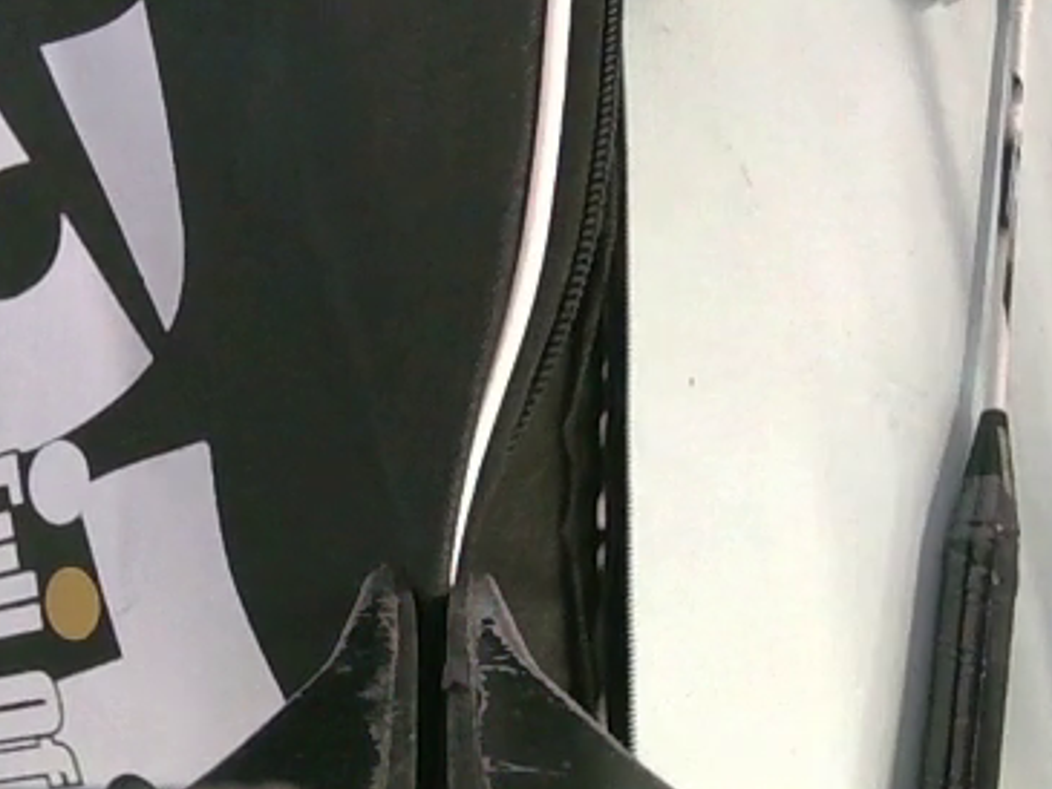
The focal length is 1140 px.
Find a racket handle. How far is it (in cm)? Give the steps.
Position in the image: (958, 761)
Opposite edges: (941, 604), (1013, 611)
Size in the image = √((1013 - 941)² + (611 - 604)²) = 72 px
Physical size ≈ 2.5 cm
Depth = focal length · physical size / size in the image = 1140 · 2.5 / 72 = 39.6 cm
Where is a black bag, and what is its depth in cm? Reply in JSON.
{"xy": [159, 119], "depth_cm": 21.9}
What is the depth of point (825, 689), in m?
0.39
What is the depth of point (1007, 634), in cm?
40.2
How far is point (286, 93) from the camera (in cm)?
19.1
